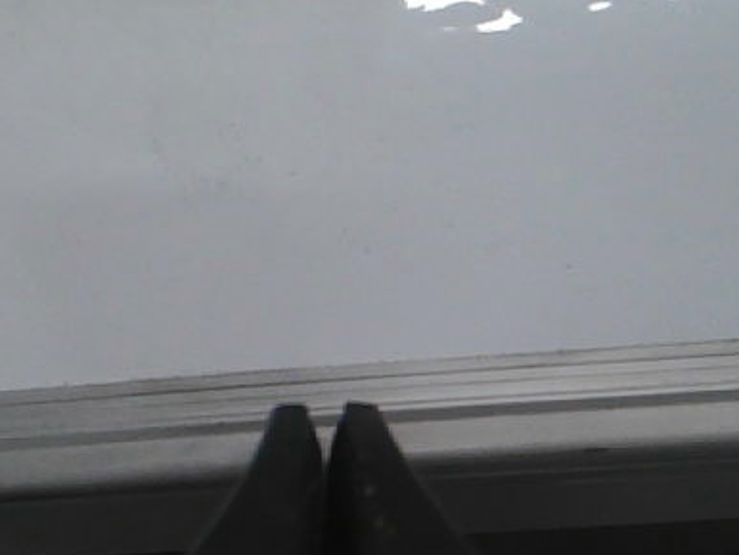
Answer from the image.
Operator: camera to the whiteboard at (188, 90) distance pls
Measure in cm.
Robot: 19.5 centimeters
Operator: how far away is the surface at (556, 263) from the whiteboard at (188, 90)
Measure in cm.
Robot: 8.3 centimeters
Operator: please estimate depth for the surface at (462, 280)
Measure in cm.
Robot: 18.8 centimeters
